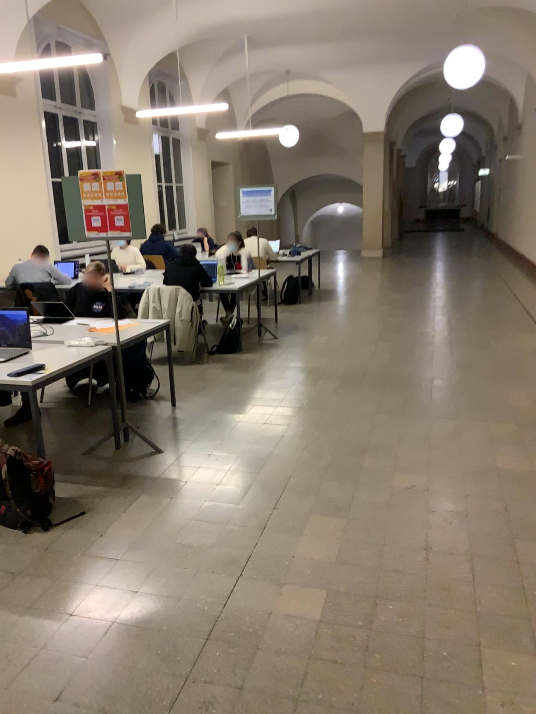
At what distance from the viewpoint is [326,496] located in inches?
131

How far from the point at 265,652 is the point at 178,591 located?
1.71 feet

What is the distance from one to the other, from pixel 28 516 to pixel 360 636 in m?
1.83

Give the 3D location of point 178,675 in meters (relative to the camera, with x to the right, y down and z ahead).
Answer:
(-0.31, 1.16, 2.10)

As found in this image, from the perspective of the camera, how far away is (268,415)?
15.1 ft

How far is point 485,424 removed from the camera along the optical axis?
4320 millimetres

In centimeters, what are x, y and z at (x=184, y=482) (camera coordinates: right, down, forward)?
(-50, 81, 357)

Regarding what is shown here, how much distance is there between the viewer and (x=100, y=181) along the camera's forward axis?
3758 mm

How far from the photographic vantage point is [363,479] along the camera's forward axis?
139 inches

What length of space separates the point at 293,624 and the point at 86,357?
83.4 inches

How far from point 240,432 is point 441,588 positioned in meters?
2.06

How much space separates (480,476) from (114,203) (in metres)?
2.83

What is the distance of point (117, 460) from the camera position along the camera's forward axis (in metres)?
3.89

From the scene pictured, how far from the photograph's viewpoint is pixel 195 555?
2.81 metres

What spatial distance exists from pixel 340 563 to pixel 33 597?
1.35 metres

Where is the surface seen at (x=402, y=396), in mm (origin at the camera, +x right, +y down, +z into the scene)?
(1124, 391, 4918)

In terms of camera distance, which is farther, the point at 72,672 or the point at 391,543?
the point at 391,543

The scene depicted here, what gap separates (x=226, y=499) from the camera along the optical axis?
3350 millimetres

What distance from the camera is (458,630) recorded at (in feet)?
7.46
